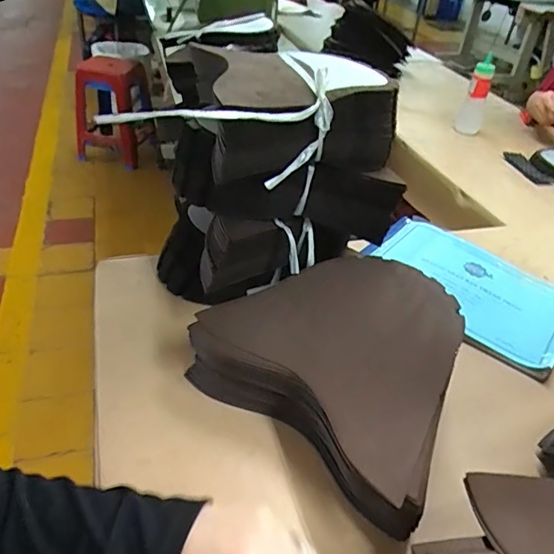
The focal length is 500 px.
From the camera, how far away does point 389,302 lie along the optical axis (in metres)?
0.520

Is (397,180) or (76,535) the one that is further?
(397,180)

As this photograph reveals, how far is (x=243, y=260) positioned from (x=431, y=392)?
25.0 cm

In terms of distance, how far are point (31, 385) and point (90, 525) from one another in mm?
1182

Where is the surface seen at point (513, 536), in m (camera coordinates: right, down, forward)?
(0.156, 0.171, 0.330)

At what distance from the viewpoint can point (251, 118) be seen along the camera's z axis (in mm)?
437

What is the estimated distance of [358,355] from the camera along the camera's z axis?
18.69 inches

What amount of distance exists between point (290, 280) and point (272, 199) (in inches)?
3.52

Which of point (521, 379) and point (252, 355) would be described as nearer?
point (252, 355)

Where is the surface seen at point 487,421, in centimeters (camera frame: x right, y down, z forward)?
(21.9, 15.0, 51.9)

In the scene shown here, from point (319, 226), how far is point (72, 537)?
37.7 cm

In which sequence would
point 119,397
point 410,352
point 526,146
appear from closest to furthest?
point 410,352
point 119,397
point 526,146

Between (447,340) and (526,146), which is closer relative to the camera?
(447,340)

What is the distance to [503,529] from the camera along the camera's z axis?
33.3 cm

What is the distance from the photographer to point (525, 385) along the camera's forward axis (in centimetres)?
56.9

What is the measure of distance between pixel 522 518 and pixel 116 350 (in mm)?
426

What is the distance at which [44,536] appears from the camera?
33.8 cm

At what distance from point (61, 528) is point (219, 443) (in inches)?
6.91

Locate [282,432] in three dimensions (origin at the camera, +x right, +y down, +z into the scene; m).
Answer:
(0.006, 0.156, 0.503)

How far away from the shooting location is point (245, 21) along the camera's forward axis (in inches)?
38.20

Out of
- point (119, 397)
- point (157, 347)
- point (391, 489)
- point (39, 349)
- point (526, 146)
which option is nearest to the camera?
point (391, 489)

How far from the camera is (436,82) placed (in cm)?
153.5

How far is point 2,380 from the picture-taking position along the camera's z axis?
1.368 metres
